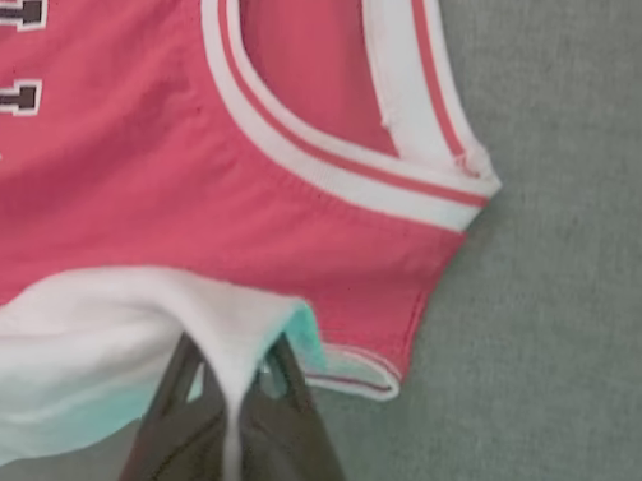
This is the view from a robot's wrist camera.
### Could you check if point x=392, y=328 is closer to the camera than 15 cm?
No

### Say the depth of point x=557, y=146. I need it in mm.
196 mm

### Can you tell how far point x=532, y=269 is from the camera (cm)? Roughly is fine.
19 cm

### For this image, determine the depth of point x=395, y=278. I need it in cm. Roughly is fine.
19 cm

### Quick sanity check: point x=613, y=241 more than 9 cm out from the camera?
Yes

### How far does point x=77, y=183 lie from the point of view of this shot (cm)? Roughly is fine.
21 cm

